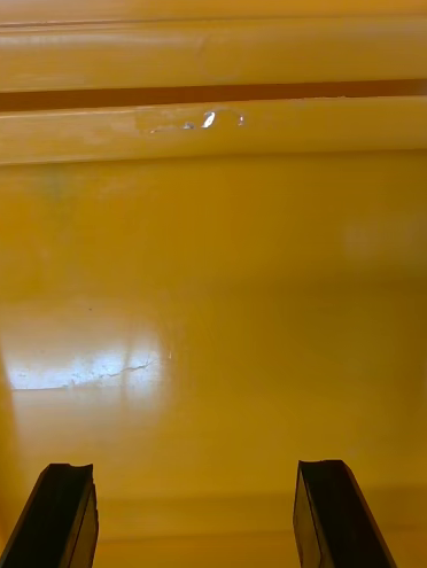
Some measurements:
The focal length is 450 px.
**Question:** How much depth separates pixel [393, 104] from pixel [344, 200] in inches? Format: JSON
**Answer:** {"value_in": 3.2}

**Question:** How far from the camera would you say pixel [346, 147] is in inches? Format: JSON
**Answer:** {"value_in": 5.2}

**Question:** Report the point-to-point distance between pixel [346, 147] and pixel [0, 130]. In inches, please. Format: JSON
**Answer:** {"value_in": 3.9}

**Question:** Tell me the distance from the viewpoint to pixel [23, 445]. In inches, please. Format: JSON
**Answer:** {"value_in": 10.6}

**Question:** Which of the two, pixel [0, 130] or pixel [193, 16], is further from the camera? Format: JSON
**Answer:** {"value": "pixel [193, 16]"}

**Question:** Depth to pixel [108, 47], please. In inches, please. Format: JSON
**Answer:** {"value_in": 4.6}

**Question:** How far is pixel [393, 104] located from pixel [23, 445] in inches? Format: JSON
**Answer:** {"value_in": 10.4}

